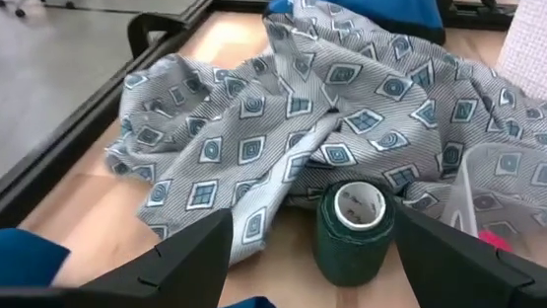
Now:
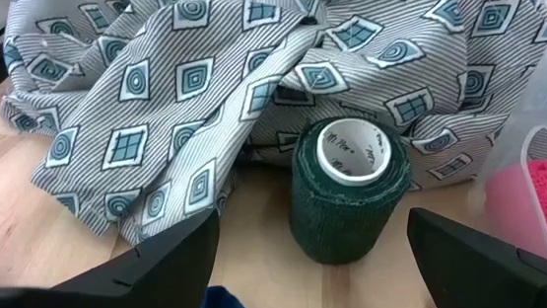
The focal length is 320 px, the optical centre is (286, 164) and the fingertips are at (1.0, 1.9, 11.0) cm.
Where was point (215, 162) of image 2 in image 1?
[265, 209]
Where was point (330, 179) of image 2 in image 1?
[342, 225]
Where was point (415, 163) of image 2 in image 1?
[407, 214]
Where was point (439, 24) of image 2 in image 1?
[419, 122]
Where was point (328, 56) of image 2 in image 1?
[344, 139]
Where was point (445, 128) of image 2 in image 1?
[426, 193]
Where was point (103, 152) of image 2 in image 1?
[187, 198]
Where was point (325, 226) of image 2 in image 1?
[338, 258]
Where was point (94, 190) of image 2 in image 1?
[179, 223]
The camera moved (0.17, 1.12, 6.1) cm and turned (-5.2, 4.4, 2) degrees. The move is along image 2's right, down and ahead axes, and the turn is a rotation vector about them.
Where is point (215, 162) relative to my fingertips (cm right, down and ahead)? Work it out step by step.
Same point in image 1: (265, 209)
Lens distortion: small
Corrected for the turn = (265, 209) rotated by (5.2, -4.4, -2) degrees = (242, 181)
Disparity in x = 242 - 215 = 27 px
Pixels from centre = 242 - 286 = -44 px
Depth = (focal length * move right - pixels from centre * move ahead) / disparity = (320 * 0.17 - (-44) * 6.1) / 27 = (54.4 - (-268.4)) / 27 = 322.8 / 27 = 12.0 cm
Right of the camera = (x - centre x) * depth / focal length = (215 - 286) * 12.0 / 320 = -2.7 cm
Down from the camera = (y - centre y) * depth / focal length = (162 - 164) * 12.0 / 320 = -0.1 cm
From the fingertips = (right, down, depth) - fingertips = (-2.7, -0.1, 12.0) - (1.0, 1.9, 11.0) = (-3.7, -2.0, 1.0) cm
If I closed now, would that point be between the fingertips? no
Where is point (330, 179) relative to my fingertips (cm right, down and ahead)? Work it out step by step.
Same point in image 1: (342, 225)
Lens distortion: small, but there's too little parallax to triangulate reliably
Depth by eye: about 11.7 cm
Right of the camera = (x - centre x) * depth / focal length = (330 - 286) * 11.7 / 320 = 1.6 cm
Down from the camera = (y - centre y) * depth / focal length = (179 - 164) * 11.7 / 320 = 0.5 cm
From the fingertips = (right, down, depth) - fingertips = (1.6, 0.5, 11.7) - (1.0, 1.9, 11.0) = (0.6, -1.4, 0.7) cm
If I closed now, would that point be between the fingertips? maybe
